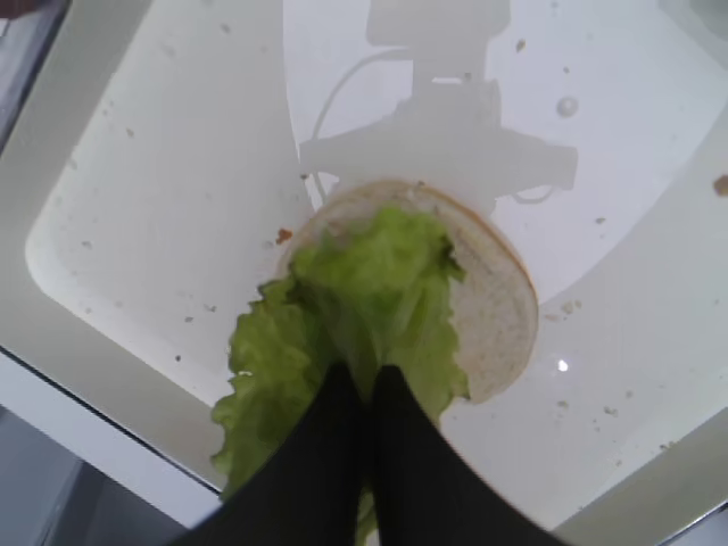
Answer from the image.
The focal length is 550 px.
| the spot at (155, 120) distance from viewpoint | 18.5 centimetres. |
| the spot at (593, 157) distance to camera | 17.2 centimetres. |
| the spot at (365, 65) depth from viewpoint | 17.0 centimetres. |
| the spot at (693, 259) camera range | 18.1 centimetres. |
| the spot at (67, 82) distance from lens | 17.0 centimetres. |
